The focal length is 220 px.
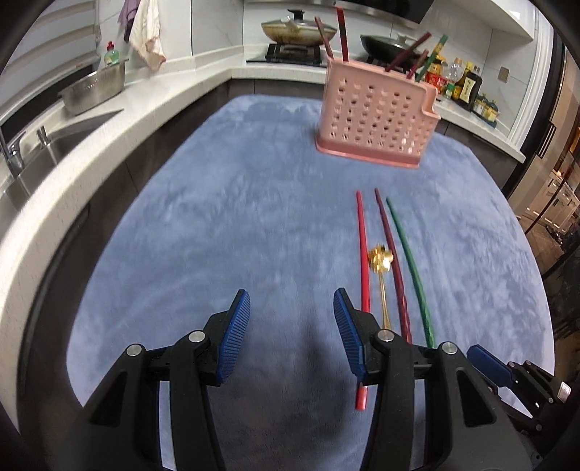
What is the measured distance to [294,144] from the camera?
33.3 centimetres

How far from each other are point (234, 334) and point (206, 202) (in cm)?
18.8

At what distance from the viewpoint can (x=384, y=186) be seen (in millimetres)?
287

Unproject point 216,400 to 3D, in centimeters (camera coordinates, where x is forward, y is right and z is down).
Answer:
(12.6, -5.5, 12.3)

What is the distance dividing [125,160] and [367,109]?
0.378 metres

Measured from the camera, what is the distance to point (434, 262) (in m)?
0.214

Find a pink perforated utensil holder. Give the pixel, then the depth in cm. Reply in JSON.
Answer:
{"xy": [375, 121], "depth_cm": 26.9}

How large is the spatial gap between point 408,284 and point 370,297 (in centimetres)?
4.7

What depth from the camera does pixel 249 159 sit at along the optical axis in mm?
298

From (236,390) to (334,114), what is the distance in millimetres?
332

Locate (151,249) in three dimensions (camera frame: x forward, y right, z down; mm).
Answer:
(200, -144, 15)

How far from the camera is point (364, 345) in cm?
7.3

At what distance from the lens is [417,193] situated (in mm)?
287

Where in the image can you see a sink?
(32,159)

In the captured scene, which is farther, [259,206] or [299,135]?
[299,135]

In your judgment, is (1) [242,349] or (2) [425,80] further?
(2) [425,80]

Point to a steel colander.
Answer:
(94, 88)

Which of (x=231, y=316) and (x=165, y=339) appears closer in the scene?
(x=231, y=316)

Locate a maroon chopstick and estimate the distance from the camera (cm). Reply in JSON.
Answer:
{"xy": [398, 278], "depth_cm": 19.7}

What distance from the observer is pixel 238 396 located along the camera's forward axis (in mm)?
130

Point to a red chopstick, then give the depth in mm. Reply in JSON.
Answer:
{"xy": [363, 261], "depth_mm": 207}

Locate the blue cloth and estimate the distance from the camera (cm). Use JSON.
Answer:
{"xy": [225, 232], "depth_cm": 22.0}

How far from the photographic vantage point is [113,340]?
138mm
